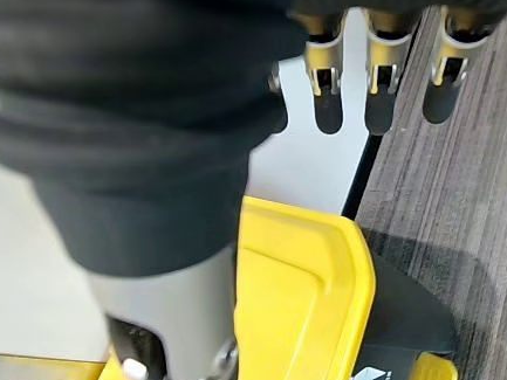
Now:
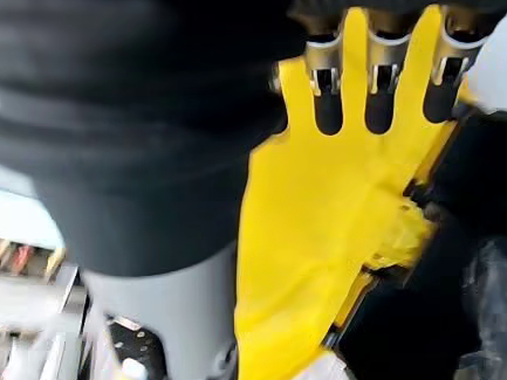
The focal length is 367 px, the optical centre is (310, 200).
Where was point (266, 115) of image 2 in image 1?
on the gripper
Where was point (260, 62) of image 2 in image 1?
on the gripper
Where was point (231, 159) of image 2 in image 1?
on the gripper
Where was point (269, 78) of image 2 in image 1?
on the gripper
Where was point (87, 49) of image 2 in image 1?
on the gripper
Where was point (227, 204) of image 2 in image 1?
on the gripper
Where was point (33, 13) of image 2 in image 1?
on the gripper
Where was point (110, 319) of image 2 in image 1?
on the gripper
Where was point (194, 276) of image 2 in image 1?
on the gripper
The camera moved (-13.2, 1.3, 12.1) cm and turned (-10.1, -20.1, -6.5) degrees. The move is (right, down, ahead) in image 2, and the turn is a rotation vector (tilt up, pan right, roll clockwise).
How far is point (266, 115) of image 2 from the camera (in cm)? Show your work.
In image 1: it moves with the camera, so can't triangulate
Depth: about 6.2 cm
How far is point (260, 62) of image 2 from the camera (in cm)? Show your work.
In image 1: it moves with the camera, so can't triangulate
Depth: about 5.8 cm
